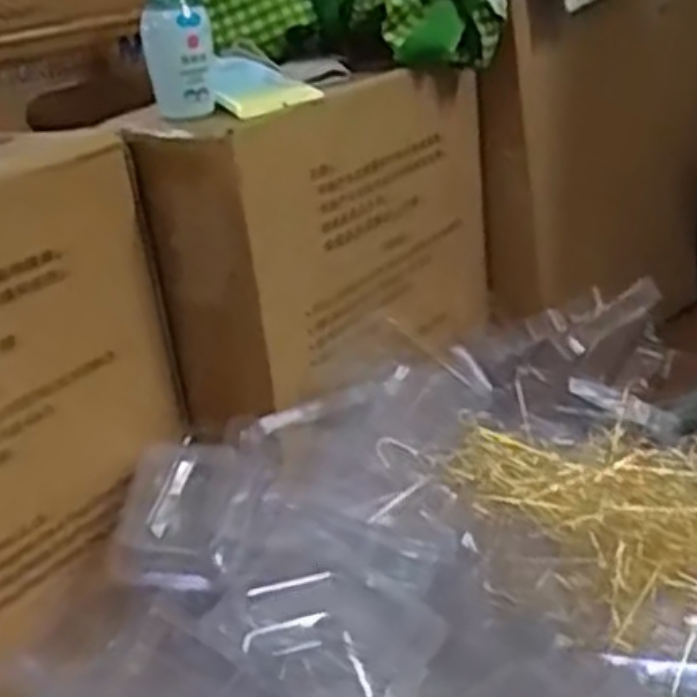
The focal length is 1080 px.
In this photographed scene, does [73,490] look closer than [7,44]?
Yes

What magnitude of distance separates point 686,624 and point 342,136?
35.2 cm

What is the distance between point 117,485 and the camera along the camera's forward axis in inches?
24.68

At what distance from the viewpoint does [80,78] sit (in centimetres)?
81.6

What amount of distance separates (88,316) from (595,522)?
29.5 centimetres

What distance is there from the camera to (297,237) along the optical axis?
24.94 inches

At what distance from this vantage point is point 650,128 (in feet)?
3.069

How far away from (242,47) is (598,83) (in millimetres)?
313

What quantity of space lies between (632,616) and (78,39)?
590 mm

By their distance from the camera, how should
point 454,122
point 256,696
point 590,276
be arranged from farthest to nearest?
point 590,276
point 454,122
point 256,696

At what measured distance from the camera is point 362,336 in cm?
68.3

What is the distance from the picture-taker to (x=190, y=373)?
2.184 feet

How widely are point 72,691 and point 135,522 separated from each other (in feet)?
0.341

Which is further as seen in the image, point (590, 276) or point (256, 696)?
point (590, 276)

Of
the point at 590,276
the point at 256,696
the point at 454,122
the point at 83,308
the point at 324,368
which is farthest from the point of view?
the point at 590,276

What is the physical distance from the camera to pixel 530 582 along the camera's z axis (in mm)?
502

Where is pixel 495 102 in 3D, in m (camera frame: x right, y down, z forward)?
(0.108, -0.182, 0.793)

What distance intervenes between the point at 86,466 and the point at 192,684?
0.145 meters

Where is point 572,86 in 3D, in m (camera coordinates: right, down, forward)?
(0.175, -0.204, 0.834)

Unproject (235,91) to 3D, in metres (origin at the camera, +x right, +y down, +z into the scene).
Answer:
(-0.068, -0.154, 0.644)

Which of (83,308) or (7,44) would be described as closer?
(83,308)

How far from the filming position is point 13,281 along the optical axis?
551 mm

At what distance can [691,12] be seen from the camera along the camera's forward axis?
3.111 ft
